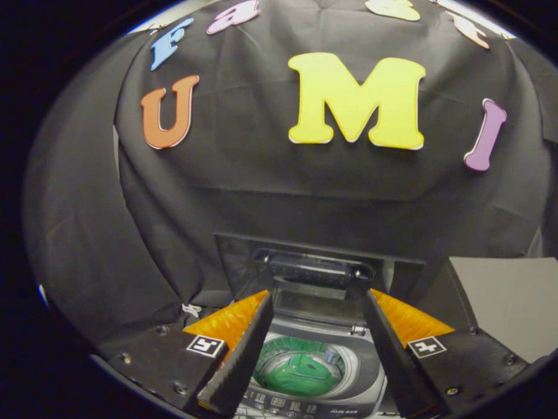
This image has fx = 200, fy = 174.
Question: What depth does the camera see pixel (194,214) at?
[a] 2.565m
[b] 1.372m
[c] 0.734m
[d] 0.393m
Answer: [c]

Question: Compute the depth of pixel (184,170) in camera coordinates.
[a] 0.656m
[b] 0.944m
[c] 1.359m
Answer: [a]

Question: From where this photo was taken, how far away is pixel (169,132)?
[a] 0.205m
[b] 0.419m
[c] 0.599m
[d] 0.293m
Answer: [c]

